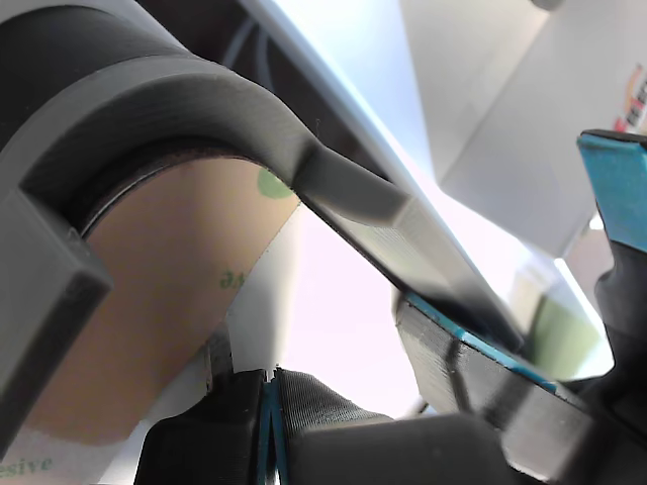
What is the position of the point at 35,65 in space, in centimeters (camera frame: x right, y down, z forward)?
(-4.9, -3.2, 10.1)

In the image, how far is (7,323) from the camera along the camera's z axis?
72 mm

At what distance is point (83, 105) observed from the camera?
0.285 ft

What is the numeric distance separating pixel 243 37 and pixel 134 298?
14.6 centimetres

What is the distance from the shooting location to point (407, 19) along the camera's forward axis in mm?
264

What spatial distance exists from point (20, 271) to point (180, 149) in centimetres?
3.1

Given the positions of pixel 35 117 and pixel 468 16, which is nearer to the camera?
pixel 35 117

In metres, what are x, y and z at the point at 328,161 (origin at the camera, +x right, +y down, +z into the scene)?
(-0.001, -0.017, 0.119)

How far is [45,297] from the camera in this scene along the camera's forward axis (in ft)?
0.232

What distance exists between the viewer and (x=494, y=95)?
1.086ft

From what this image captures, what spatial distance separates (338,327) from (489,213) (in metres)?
0.194

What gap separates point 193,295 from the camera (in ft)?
0.351

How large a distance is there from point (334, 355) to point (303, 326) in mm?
16

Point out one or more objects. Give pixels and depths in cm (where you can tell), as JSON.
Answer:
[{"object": "grey fixture", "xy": [193, 106], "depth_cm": 9.7}, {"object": "protective film", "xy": [162, 293]}]

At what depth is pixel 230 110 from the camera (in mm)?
103

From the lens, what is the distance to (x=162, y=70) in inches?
3.68

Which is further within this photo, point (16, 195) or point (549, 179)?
point (549, 179)
